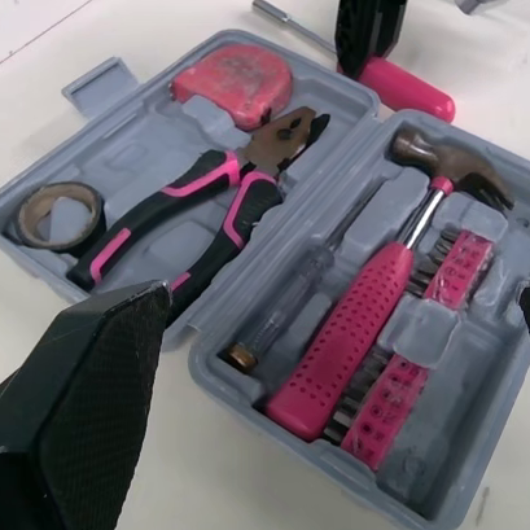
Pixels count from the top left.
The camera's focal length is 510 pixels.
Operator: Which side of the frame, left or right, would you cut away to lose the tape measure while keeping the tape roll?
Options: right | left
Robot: right
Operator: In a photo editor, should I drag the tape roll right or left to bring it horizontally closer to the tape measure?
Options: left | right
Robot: right
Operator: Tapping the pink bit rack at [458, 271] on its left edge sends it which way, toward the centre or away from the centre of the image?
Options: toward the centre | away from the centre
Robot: away from the centre
